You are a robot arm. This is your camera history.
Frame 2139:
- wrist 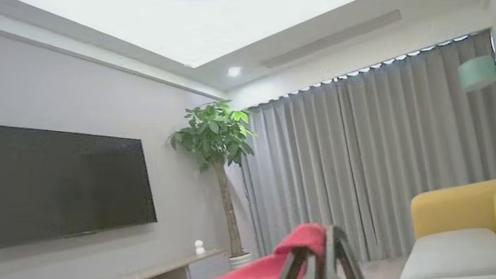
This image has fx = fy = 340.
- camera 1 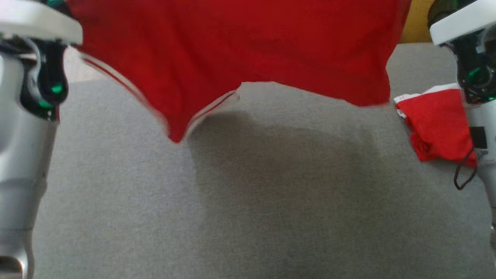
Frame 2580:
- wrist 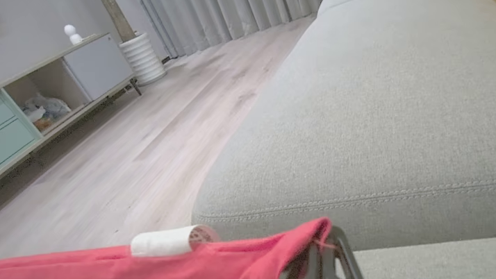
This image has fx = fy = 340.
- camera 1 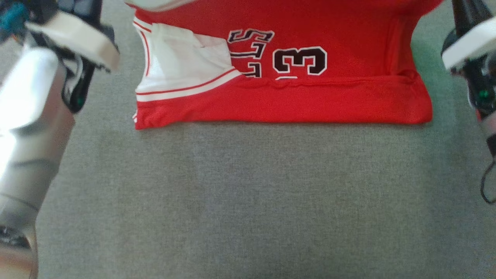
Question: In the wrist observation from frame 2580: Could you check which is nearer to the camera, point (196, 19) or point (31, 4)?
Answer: Going with point (31, 4).

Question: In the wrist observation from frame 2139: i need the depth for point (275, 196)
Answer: I'd estimate 4.04 metres.

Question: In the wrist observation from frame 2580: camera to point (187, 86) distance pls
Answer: 2.70 metres or so.

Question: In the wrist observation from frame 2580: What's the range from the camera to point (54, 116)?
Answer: Point (54, 116) sits about 2.55 metres away.

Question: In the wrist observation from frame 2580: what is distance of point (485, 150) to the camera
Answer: About 0.33 metres.

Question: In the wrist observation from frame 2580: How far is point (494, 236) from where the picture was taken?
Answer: Somewhere near 0.30 metres.

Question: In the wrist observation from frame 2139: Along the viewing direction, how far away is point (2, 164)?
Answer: 2.24 metres or so.

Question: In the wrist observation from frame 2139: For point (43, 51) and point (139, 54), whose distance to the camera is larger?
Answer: My answer is point (139, 54).

